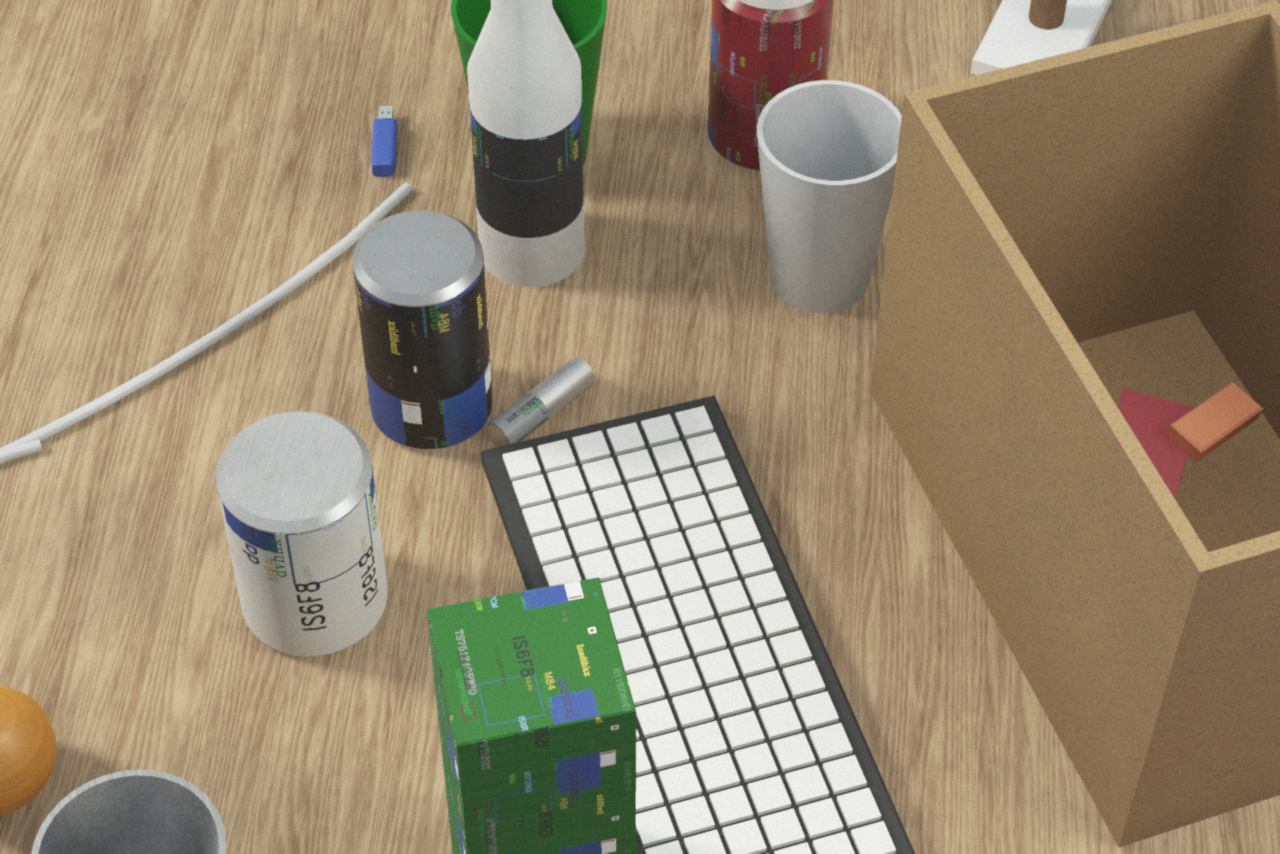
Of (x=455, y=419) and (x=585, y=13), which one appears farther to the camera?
(x=585, y=13)

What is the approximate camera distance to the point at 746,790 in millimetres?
1196

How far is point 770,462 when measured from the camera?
1.341m

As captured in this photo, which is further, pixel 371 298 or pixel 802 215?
pixel 802 215

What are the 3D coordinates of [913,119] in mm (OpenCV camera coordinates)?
(130, -146, 1200)

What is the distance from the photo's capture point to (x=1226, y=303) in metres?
1.366

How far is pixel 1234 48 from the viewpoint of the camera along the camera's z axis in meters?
1.250

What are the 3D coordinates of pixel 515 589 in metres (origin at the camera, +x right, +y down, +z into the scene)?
(-0.064, 0.083, 1.287)

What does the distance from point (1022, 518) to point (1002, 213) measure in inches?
6.84

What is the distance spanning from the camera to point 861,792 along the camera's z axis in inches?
46.92

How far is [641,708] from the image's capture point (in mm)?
1221

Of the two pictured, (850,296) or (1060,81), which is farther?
(850,296)

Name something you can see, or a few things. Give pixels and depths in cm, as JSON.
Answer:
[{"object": "can", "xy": [303, 532], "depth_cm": 117.8}, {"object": "plug", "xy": [384, 143], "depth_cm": 147.8}]

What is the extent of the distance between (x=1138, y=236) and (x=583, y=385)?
12.04 inches

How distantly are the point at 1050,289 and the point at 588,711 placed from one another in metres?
0.466

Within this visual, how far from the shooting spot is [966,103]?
1.212 metres

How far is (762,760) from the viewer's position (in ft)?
3.947

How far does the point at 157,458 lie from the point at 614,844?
15.78 inches
